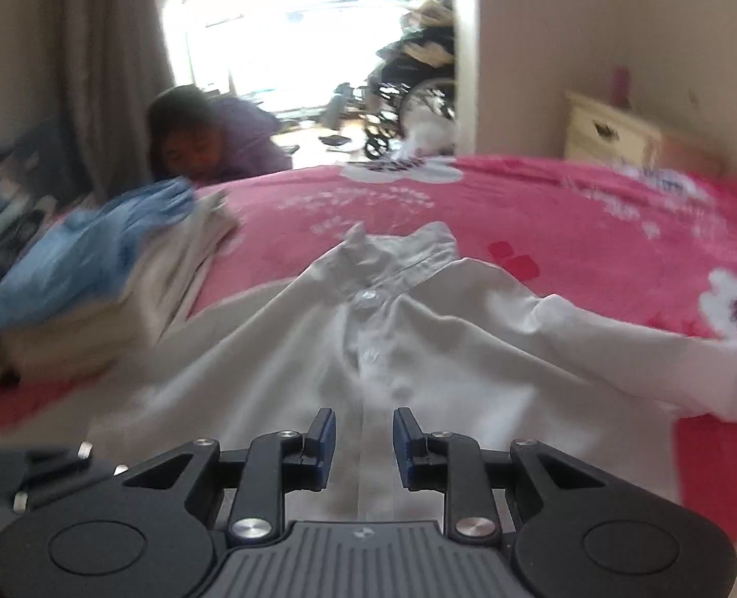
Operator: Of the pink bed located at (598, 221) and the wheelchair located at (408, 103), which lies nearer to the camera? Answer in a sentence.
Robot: Measured from the camera, the closer of the pink bed located at (598, 221) and the wheelchair located at (408, 103) is the pink bed.
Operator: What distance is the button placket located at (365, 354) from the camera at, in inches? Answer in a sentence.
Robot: The depth of the button placket located at (365, 354) is 11.7 in.
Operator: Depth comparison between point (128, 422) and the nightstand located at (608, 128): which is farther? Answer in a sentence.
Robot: Of point (128, 422) and the nightstand located at (608, 128), the camera is farther from the nightstand located at (608, 128).
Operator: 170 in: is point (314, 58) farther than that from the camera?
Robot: no
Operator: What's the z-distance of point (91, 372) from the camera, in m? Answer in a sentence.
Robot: The distance between the lens and point (91, 372) is 0.296 m.
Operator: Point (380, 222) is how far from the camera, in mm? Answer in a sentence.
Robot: The z-distance from the camera to point (380, 222) is 466 mm.
